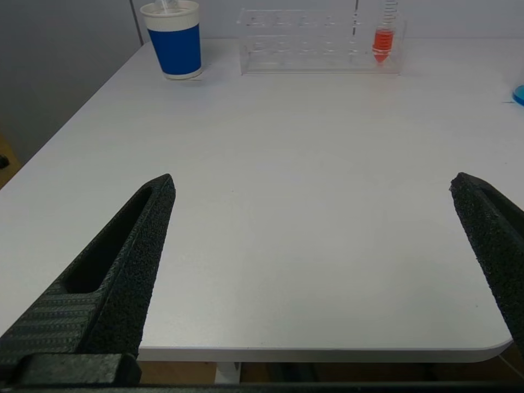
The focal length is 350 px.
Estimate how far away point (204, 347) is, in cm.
21.2
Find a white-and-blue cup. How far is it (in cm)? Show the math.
Location: (173, 26)
Endpoints: (152, 43), (200, 37)
Size in the image = √((200 − 152)² + (43 − 37)²) = 48 px
True size ≈ 6.6 cm
Depth = focal length × true size ÷ size in the image = 350 × 6.6 ÷ 48 = 48.1 cm
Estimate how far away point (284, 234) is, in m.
0.280
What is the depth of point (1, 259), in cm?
26.4
